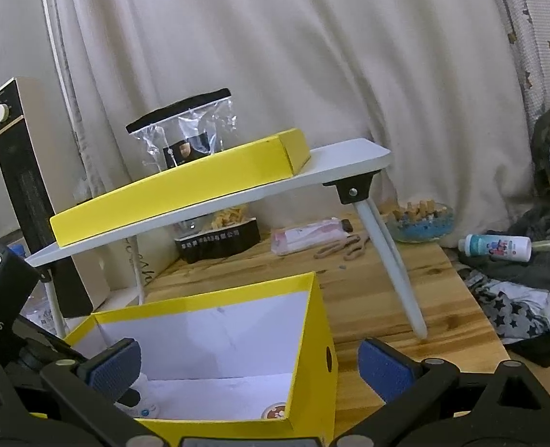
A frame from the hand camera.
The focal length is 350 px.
### Which is the more distant of the small folding table at (345, 163) and point (323, 11)?
[A] the small folding table at (345, 163) [B] point (323, 11)
B

### Camera-to-pink packet at (308, 232) range?
[A] 79.8 centimeters [B] 116.9 centimeters
A

### distance the pink packet at (308, 232) and the small folding table at (345, 163)
[A] 90.3 centimeters [B] 27.4 centimeters [C] 49.7 centimeters [D] 15.1 centimeters
C

### What depth would a depth sensor at the camera report for point (110, 343)?
[A] 40.3 centimeters [B] 67.9 centimeters [C] 114.2 centimeters [D] 192.3 centimeters
A

### Which object lies further away from the lens, point (354, 22) or point (210, 315)?
[A] point (210, 315) [B] point (354, 22)
B

### What distance is point (313, 410) from the camera at?
[A] 9.6 centimeters [B] 14.8 centimeters [C] 22.9 centimeters [D] 35.2 centimeters
C

### Guess how far point (60, 303) is from the lens.
[A] 141.8 centimeters [B] 65.4 centimeters
B

### What distance is point (26, 355) from the camera at?
[A] 41.1 centimeters [B] 147.0 centimeters [C] 77.7 centimeters [D] 21.7 centimeters
D

